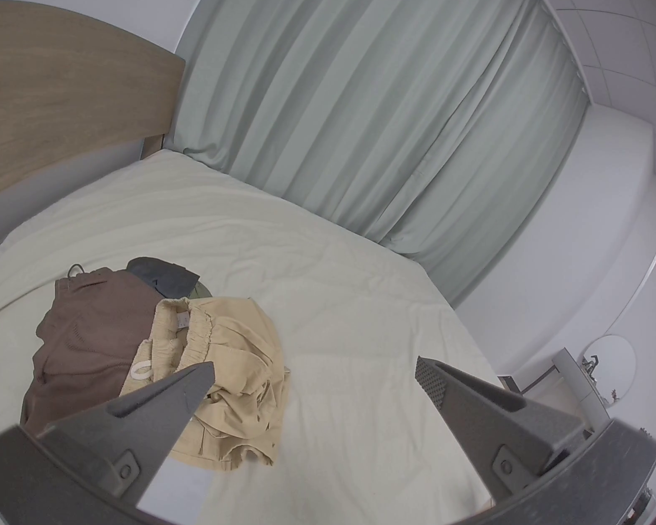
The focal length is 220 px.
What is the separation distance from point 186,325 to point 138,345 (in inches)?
3.55

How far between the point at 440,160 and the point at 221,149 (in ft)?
4.269

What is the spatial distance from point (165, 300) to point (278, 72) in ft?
3.629

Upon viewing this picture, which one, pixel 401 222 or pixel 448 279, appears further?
pixel 448 279

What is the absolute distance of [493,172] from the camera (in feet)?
4.324

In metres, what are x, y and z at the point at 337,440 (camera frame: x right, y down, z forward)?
(0.024, 0.342, 0.348)

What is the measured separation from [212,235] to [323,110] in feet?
2.871

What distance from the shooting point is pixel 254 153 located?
1.071 metres

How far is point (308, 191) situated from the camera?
124.7cm

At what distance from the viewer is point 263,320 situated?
1.308 feet

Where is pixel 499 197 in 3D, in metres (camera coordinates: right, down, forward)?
(1.395, -0.507, 1.458)

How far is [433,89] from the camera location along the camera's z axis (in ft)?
3.221

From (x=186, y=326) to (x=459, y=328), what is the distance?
4.450 ft

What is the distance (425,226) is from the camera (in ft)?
4.942

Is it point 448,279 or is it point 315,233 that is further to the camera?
point 448,279

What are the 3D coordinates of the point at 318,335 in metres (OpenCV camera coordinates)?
(-0.023, 0.188, 0.542)

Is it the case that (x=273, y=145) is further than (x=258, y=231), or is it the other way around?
(x=273, y=145)

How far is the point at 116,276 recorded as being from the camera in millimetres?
278

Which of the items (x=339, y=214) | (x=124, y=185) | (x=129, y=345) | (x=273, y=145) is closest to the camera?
(x=129, y=345)

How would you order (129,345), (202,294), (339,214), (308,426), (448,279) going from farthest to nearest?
1. (448,279)
2. (339,214)
3. (202,294)
4. (308,426)
5. (129,345)

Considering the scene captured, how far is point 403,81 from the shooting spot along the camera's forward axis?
3.086 ft

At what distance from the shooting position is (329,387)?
1.441 feet

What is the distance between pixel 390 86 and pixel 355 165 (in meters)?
0.495
